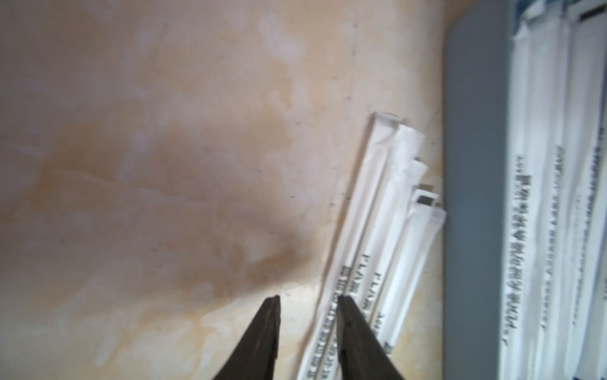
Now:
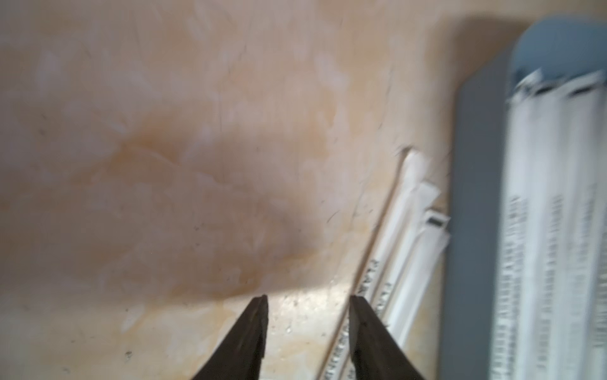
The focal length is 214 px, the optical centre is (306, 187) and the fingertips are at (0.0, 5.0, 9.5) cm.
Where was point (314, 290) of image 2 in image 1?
[298, 293]
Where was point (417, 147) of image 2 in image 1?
[395, 116]
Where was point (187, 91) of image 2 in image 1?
[105, 92]
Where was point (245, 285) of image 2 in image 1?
[221, 298]
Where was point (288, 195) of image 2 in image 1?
[252, 196]
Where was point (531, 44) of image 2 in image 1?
out of view
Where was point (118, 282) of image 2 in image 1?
[79, 320]
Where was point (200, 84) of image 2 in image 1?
[120, 81]
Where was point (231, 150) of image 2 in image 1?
[175, 156]
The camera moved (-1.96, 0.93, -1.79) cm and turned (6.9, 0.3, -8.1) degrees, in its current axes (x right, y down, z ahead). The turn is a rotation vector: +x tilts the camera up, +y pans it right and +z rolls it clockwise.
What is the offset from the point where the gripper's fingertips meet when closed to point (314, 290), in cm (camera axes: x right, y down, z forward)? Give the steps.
Same point in image 1: (298, 293)
Lens distortion: small
Corrected for the turn = (298, 293) rotated by (-6.9, -0.3, 8.1) degrees = (278, 325)
Shift in x = 278 - 314 = -36 px
Pixels from centre = 278 - 306 = -28 px
Depth = (focal length · move right - pixels from centre · move ahead) / shift = (214 · (-1.96) - (-28) · (-1.79)) / (-36) = (-419.44 - 50.12) / (-36) = -469.56 / (-36) = 13.0 cm
Right of the camera ≈ 0.5 cm
Down from the camera ≈ 5.9 cm
From the fingertips = (right, down, depth) - fingertips = (0.5, 5.9, 13.0) - (0.0, 5.0, 9.5) = (0.5, 0.9, 3.5) cm
Would the fingertips close on that exact spot? no
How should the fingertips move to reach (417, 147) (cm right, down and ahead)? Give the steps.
Same point in image 1: (395, 116)
Lens distortion: small
Corrected for the turn = (395, 116) rotated by (-6.9, -0.3, 8.1) degrees = (398, 156)
Shift in x = 398 - 417 = -19 px
Pixels from centre = 398 - 306 = 92 px
Depth = (focal length · move right - pixels from centre · move ahead) / shift = (214 · (-1.96) - 92 · (-1.79)) / (-19) = (-419.44 - (-164.68)) / (-19) = -254.76 / (-19) = 13.4 cm
Right of the camera = (x - centre x) · depth / focal length = (417 - 306) · 13.4 / 214 = 7.0 cm
Down from the camera = (y - centre y) · depth / focal length = (147 - 187) · 13.4 / 214 = -2.5 cm
From the fingertips = (right, down, depth) - fingertips = (7.0, -2.5, 13.4) - (0.0, 5.0, 9.5) = (7.0, -7.5, 3.9) cm
Would the fingertips close on that exact spot? no
